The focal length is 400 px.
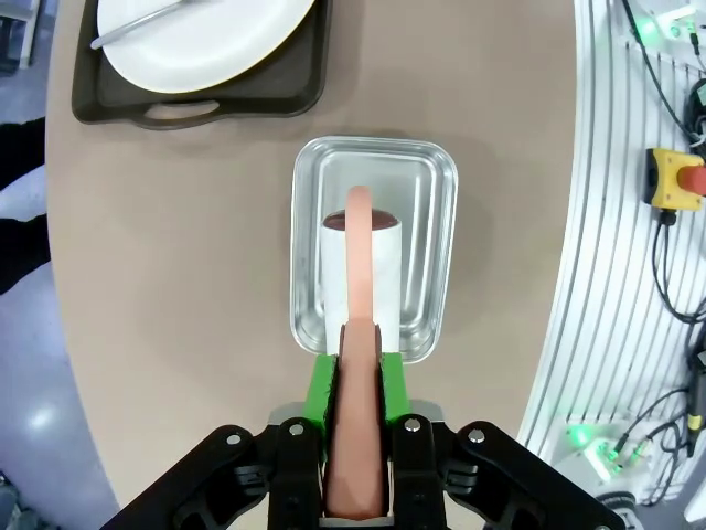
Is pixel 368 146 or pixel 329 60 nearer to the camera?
pixel 368 146

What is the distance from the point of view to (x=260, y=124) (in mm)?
352

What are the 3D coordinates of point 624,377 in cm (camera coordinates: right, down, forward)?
(43.9, 17.0, 52.6)

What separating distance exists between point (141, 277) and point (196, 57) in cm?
24.2

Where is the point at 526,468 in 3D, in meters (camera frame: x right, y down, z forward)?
(0.045, 0.051, 0.088)

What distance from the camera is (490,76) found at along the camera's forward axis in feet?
1.04

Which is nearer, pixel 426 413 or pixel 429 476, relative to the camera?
pixel 429 476

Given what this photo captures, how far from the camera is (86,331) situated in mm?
441

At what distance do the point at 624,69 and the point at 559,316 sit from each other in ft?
1.21

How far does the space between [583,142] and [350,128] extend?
32.9 cm

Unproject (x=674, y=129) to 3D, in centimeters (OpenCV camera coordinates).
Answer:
(47.0, -20.6, 42.2)

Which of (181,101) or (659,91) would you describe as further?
(659,91)

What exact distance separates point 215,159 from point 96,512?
96.80 inches

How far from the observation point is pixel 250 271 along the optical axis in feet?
1.28

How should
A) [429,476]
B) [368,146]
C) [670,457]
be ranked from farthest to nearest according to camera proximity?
[670,457] > [368,146] > [429,476]

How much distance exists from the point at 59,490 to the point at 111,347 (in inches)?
92.04

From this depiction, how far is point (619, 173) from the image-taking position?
1.489 feet

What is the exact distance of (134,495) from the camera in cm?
52.2

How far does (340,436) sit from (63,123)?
485mm

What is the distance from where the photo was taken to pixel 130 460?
19.53 inches

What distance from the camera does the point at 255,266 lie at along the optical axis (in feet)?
1.28

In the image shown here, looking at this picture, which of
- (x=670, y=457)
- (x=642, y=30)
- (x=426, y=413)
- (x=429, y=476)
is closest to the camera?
(x=429, y=476)

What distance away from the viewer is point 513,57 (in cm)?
30.9
